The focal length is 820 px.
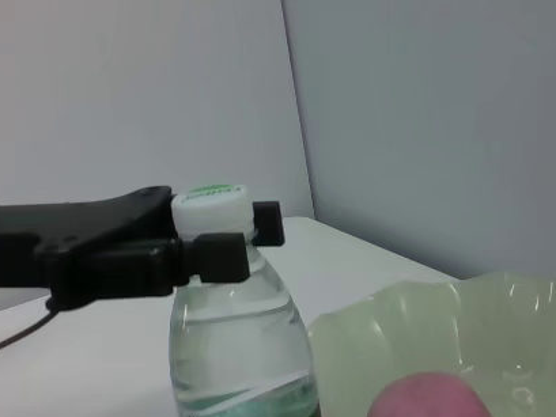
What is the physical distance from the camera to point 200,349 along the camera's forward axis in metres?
0.34

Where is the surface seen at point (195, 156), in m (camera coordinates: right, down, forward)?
(-0.085, -0.053, 0.840)

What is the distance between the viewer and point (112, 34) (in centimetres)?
77.3

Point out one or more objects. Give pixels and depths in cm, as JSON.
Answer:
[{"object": "bottle", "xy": [245, 402], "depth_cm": 33.3}]

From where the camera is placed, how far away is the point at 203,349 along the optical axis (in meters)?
0.34

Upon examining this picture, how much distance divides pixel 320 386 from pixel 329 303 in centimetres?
19.0

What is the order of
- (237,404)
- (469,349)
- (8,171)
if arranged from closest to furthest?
(237,404)
(469,349)
(8,171)

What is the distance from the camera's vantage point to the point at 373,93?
0.74 m

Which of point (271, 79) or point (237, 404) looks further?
point (271, 79)

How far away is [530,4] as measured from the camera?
543 millimetres

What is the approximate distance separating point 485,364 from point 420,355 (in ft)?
0.13

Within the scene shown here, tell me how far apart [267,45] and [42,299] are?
0.34 metres

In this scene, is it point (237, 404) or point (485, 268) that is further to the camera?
point (485, 268)

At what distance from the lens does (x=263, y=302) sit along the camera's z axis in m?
0.34

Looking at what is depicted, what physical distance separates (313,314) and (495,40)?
0.25m

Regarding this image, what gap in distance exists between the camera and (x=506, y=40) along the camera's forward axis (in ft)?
1.88

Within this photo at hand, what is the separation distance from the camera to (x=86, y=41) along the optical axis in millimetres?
764

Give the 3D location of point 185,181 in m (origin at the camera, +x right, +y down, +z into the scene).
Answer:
(-0.094, -0.028, 0.841)
